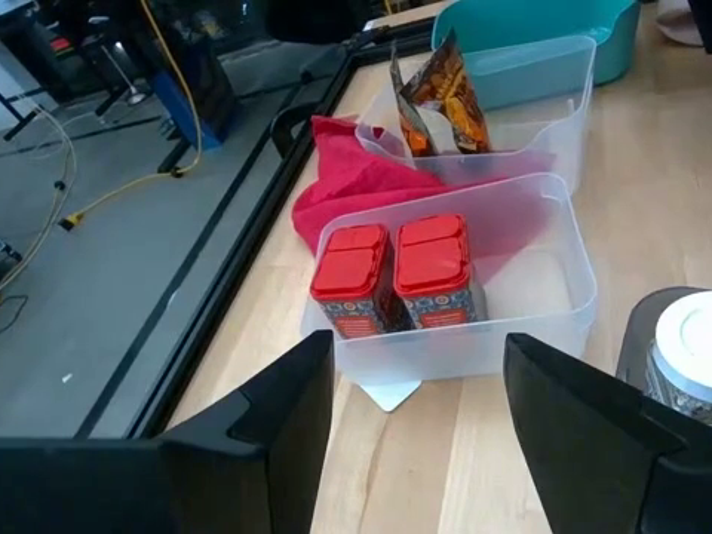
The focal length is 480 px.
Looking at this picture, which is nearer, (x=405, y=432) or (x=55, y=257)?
(x=405, y=432)

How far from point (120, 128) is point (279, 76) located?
1.403 meters

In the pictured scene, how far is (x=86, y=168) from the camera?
3.430m

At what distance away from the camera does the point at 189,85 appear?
271.7 cm

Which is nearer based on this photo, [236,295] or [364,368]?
[364,368]

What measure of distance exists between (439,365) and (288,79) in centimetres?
322.7

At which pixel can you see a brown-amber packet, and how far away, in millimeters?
(441, 103), 427 millimeters

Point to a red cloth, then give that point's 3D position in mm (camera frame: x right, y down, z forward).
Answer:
(359,187), at (4, -73, 444)

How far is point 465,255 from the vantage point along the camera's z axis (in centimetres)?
29.7

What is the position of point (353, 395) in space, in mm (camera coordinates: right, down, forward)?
(-2, 95, 357)

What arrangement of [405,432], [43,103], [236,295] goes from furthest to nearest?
[43,103]
[236,295]
[405,432]

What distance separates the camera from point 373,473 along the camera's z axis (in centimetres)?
31.1

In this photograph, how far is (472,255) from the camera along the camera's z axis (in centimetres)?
39.8

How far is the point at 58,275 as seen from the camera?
8.270 feet

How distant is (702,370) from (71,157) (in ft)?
14.145

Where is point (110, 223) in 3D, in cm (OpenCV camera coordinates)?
(-137.3, -24.5, 270.0)

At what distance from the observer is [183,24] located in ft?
8.754

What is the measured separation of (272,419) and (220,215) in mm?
2348

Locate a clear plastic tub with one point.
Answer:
[536,303]

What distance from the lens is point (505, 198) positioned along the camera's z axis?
35.8 centimetres
